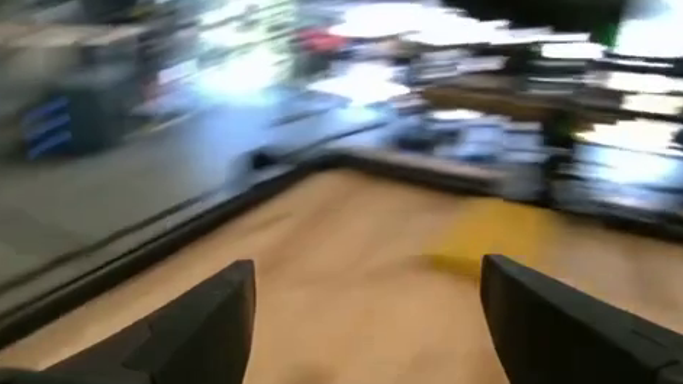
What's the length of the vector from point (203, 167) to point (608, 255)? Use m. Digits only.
2.96
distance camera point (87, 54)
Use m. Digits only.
3.38
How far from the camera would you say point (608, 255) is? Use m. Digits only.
0.60
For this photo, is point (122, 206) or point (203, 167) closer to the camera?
point (122, 206)
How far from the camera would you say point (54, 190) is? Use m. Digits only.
2.63
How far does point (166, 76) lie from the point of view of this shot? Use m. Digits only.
3.88
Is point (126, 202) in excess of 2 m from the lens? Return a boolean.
True
